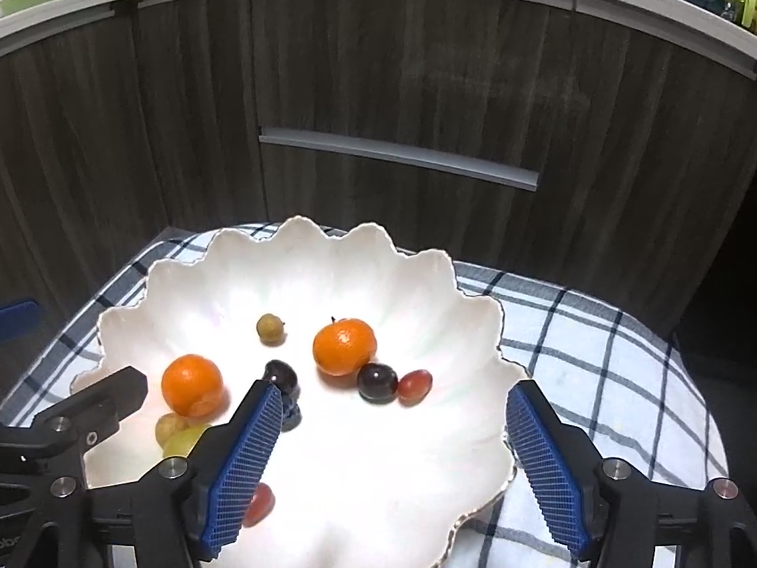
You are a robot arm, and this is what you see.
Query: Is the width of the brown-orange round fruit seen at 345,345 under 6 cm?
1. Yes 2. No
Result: 1. Yes
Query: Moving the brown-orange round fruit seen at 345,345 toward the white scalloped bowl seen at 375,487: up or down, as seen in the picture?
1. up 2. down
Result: 2. down
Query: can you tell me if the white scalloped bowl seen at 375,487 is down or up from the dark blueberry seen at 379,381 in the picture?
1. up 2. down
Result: 2. down
